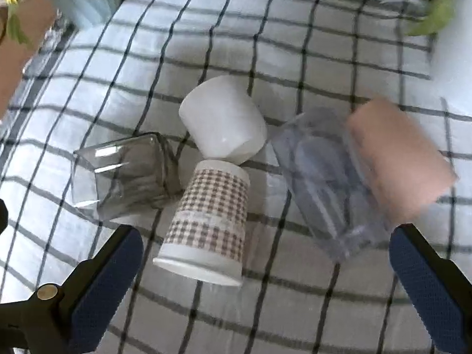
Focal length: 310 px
To set a cup down as far from the paper cup at 406,171 as possible, which side of the image should it go on, left or right? -> left
Suppose another picture is butted against this photo's right edge. Is the whole checked cloth at 320,351 nearer that shared border than the opposite edge? -> yes
Say the paper cup at 406,171 is blown leftward. Does it drift toward the edge or the middle of the image? -> the middle
